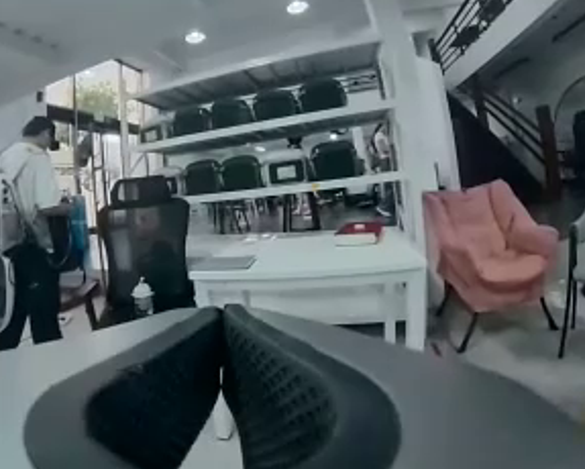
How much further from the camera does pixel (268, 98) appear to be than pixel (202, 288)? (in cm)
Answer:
Roughly 92 centimetres
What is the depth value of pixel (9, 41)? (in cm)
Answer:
Roughly 210 centimetres
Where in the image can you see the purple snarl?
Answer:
No purple snarl in this image
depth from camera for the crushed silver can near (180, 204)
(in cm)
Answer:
Not in view
